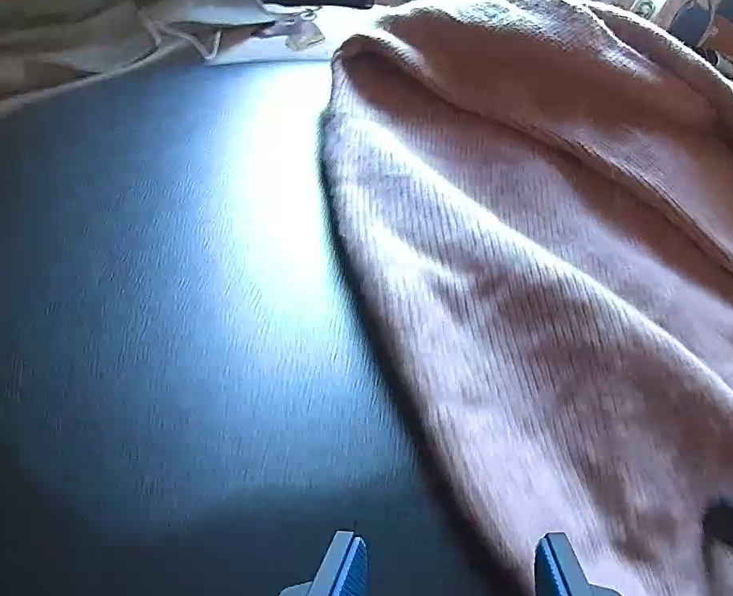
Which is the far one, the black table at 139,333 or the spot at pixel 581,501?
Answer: the black table at 139,333
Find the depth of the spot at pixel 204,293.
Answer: approximately 19.3 centimeters
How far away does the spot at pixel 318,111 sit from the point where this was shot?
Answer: approximately 31.6 centimeters
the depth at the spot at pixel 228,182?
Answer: approximately 24.7 centimeters
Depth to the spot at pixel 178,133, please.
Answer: approximately 27.7 centimeters
